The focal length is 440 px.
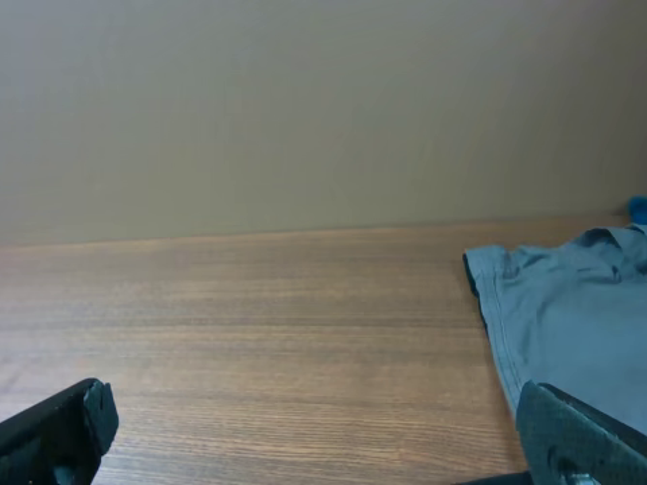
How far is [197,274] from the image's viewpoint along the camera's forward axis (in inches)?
22.19

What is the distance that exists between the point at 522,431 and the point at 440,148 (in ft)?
1.659

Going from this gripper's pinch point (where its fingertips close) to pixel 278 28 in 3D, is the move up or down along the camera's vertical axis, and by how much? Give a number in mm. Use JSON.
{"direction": "up", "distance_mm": 289}

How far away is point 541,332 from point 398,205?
278 millimetres

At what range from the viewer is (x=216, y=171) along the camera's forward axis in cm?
61.6

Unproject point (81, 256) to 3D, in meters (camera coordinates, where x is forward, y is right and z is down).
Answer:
(0.658, -0.369, 0.022)

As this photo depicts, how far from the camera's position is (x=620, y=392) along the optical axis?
0.306 metres

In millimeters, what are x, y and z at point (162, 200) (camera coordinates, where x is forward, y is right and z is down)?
(649, -241, -64)

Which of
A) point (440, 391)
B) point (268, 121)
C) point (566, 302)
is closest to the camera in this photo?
point (440, 391)

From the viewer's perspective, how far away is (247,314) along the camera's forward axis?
470mm

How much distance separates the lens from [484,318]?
403mm

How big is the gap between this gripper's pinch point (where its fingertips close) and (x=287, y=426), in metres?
0.257

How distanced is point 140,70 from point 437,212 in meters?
0.436

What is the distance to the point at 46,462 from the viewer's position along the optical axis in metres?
0.073

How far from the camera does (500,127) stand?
0.541 m

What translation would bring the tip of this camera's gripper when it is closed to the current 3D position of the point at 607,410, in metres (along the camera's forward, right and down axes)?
(0.199, 0.192, 0.078)

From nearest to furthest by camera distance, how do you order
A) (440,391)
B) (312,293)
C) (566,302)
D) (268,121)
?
1. (440,391)
2. (566,302)
3. (312,293)
4. (268,121)

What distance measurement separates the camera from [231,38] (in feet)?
1.732

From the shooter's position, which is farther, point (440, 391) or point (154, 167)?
point (154, 167)

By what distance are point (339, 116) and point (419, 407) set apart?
14.54 inches

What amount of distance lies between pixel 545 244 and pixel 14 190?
2.532 ft

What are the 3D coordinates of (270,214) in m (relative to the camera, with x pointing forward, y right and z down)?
(0.639, -0.078, -0.040)

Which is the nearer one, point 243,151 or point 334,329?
point 334,329

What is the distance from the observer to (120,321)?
1.589ft

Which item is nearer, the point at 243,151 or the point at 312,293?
the point at 312,293

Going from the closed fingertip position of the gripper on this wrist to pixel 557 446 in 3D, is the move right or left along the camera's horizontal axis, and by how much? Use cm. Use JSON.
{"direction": "right", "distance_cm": 4.5}

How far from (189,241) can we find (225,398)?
350mm
